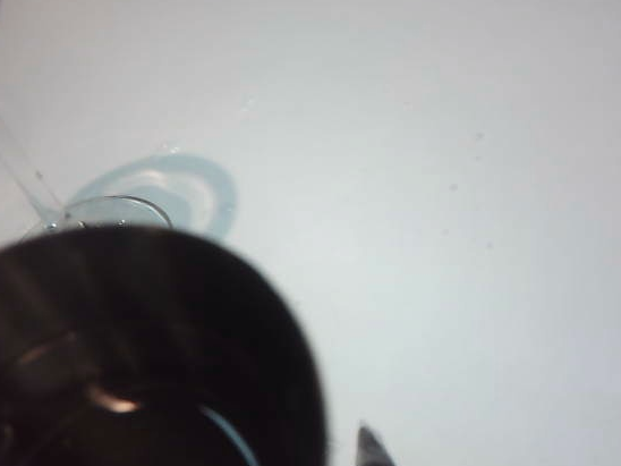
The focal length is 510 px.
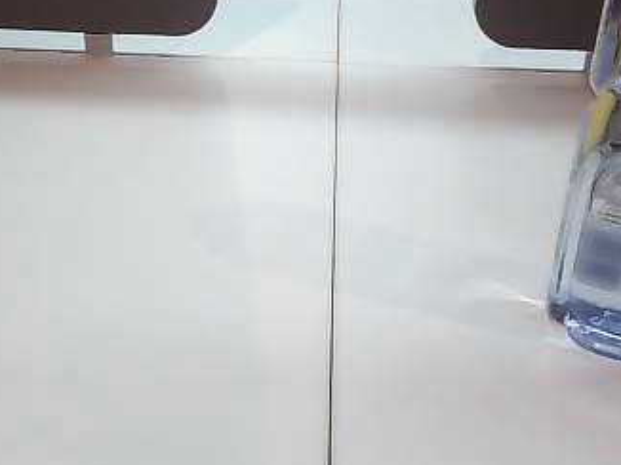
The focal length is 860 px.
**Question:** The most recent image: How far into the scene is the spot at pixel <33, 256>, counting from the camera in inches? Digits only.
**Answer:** 17.1

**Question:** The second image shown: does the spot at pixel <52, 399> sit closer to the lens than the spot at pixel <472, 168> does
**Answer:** yes

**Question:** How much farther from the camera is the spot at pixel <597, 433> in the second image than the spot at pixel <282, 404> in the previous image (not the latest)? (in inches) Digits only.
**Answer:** 7.3

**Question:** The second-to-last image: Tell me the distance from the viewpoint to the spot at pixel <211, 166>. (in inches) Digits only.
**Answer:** 9.6

